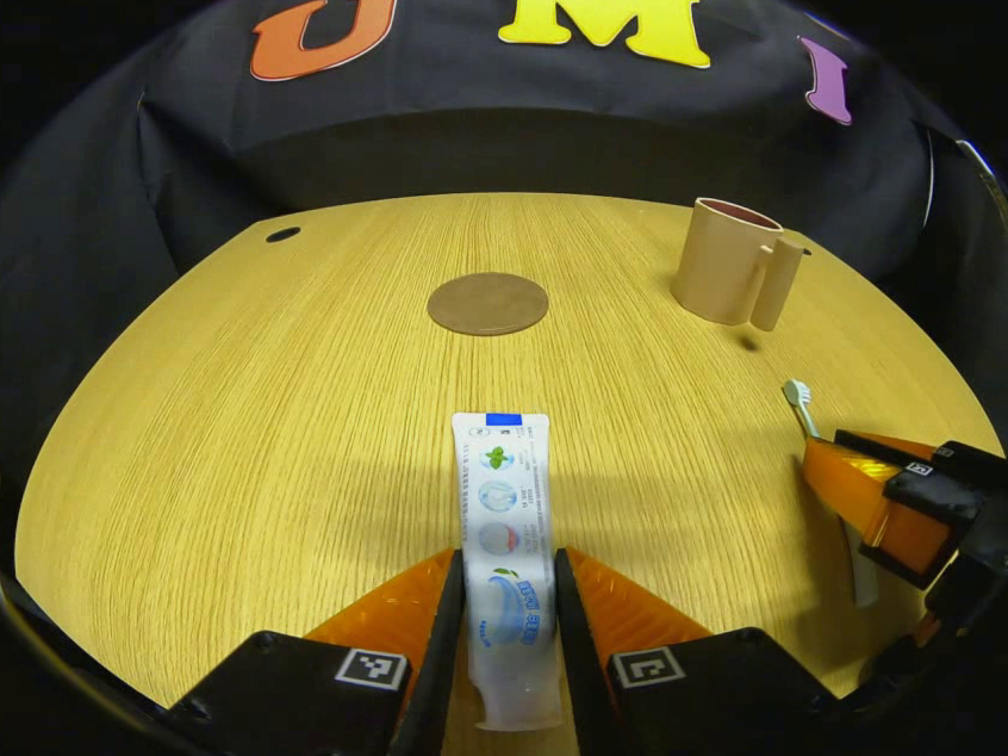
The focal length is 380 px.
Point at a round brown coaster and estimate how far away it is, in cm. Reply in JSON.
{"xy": [489, 303], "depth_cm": 28.3}
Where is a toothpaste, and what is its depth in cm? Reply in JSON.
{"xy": [505, 539], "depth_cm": 12.8}
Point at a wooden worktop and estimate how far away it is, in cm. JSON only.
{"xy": [256, 445], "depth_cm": 19.0}
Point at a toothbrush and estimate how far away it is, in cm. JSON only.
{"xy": [800, 407], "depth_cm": 20.8}
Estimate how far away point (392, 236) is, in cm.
39.3
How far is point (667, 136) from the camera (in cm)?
42.8
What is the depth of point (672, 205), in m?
0.538
